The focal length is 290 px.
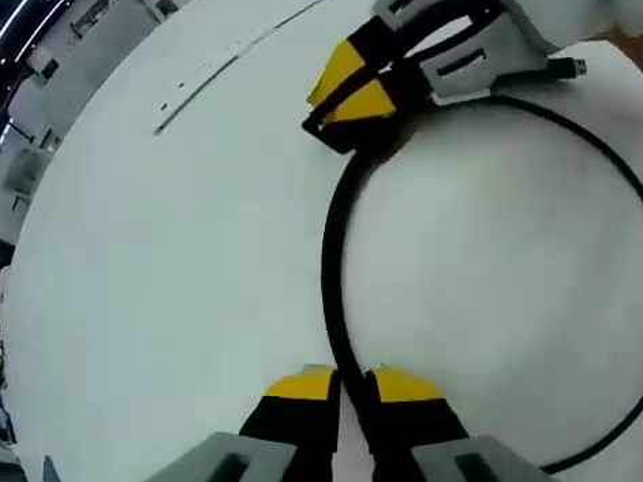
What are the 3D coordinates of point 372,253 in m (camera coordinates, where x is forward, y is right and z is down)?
(0.141, 0.025, 0.006)

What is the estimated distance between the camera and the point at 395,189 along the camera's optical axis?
5.80 inches

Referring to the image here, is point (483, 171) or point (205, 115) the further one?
point (205, 115)

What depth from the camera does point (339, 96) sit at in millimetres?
150

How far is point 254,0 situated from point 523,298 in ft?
1.668

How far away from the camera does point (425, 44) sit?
0.178 meters

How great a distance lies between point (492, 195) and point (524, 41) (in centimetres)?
8.2

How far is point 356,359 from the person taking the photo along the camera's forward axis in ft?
0.415

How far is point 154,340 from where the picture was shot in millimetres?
174

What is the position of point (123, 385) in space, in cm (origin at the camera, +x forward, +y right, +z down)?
(17.4, -16.6, 11.9)

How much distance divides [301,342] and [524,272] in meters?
0.114

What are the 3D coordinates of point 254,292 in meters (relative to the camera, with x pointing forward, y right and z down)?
(0.157, -0.037, 0.029)

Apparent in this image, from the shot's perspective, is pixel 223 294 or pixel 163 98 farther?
pixel 163 98

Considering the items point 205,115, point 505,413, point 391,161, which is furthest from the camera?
point 205,115

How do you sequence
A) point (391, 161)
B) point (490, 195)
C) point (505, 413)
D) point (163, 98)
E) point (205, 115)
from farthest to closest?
point (163, 98), point (205, 115), point (391, 161), point (490, 195), point (505, 413)

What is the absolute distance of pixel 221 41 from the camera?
29.7 cm

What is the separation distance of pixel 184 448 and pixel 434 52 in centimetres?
27.6

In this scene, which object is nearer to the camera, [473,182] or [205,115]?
[473,182]

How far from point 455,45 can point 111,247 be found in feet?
1.037

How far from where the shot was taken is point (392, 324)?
0.414 feet

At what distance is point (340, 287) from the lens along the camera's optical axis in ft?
0.460

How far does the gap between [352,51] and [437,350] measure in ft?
0.509

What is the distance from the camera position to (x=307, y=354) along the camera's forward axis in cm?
13.5
